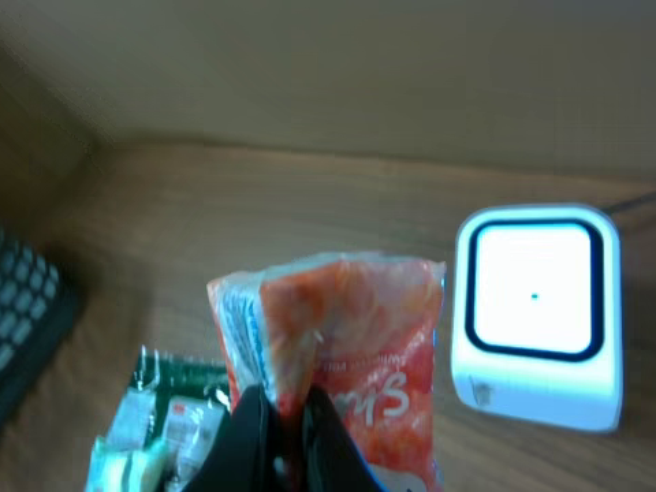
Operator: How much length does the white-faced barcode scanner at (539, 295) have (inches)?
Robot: 5.4 in
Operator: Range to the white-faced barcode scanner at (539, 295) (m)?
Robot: 0.262 m
